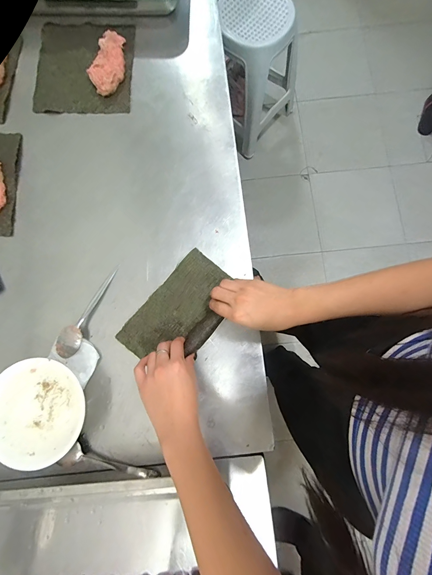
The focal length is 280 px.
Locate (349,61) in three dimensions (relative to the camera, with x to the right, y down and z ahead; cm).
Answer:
(70.3, -119.5, 148.7)

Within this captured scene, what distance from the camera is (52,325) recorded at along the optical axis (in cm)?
45.8

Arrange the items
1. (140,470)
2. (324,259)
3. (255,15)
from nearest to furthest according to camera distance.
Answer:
1. (140,470)
2. (255,15)
3. (324,259)

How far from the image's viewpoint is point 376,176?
4.420ft

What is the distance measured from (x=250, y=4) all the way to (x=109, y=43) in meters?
0.740

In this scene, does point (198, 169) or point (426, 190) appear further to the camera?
point (426, 190)

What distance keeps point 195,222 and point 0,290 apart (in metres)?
0.348

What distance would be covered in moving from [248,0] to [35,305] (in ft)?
3.912

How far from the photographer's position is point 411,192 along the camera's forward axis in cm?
134.5

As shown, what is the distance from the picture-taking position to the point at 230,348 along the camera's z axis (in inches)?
17.69

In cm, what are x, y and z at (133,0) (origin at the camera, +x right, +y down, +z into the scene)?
(-16.0, -55.4, 54.3)

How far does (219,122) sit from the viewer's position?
0.512 m

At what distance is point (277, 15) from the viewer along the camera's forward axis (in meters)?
0.953

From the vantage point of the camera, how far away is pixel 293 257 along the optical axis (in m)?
1.270

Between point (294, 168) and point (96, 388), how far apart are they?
1357 millimetres

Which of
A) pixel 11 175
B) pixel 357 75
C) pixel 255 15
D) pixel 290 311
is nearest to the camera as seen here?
pixel 290 311

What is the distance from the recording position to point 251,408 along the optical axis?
433 mm

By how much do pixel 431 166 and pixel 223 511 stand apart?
1.686 meters

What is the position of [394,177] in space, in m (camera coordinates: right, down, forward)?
(0.855, -0.528, 1.345)

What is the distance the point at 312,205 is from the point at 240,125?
482mm

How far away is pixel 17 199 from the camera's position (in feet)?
1.614

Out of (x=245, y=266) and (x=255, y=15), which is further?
(x=255, y=15)

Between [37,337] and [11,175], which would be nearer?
[37,337]
